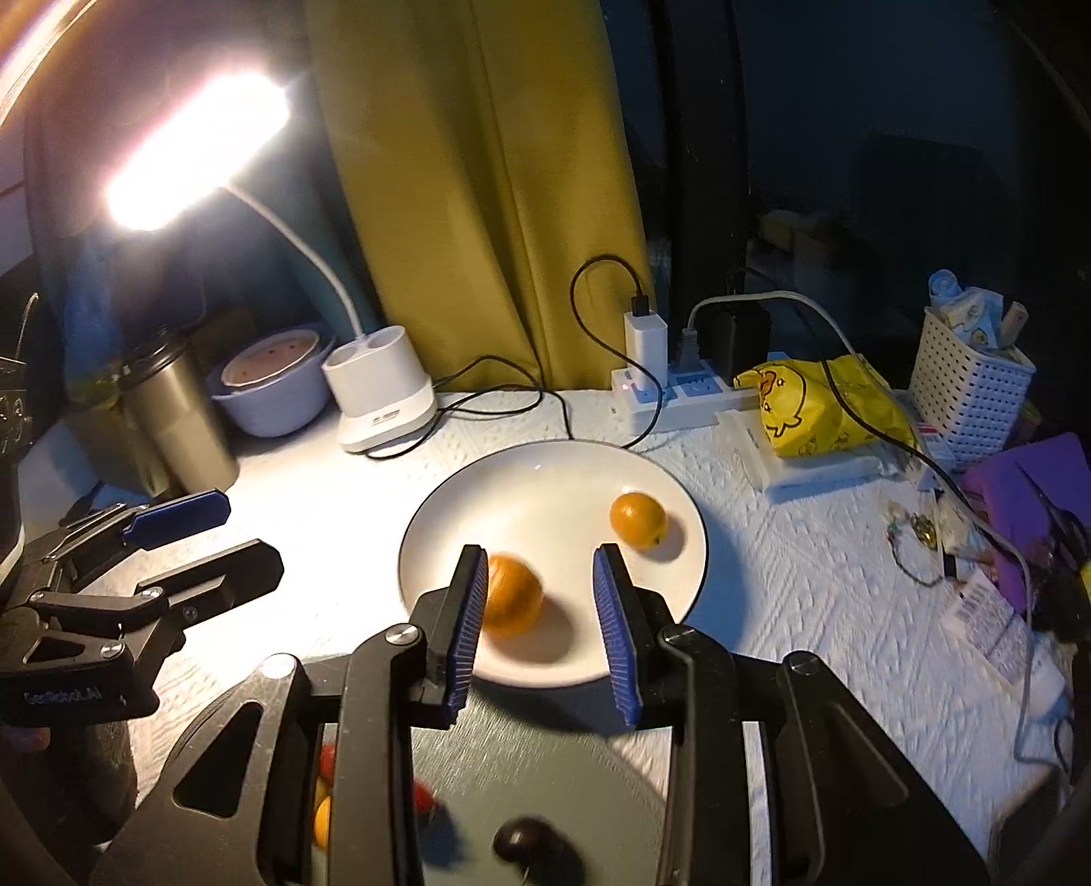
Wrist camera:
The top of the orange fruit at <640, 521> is 3.4 cm above the table.
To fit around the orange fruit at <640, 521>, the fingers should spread 2.9 cm.
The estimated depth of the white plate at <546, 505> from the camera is 28.4 cm.
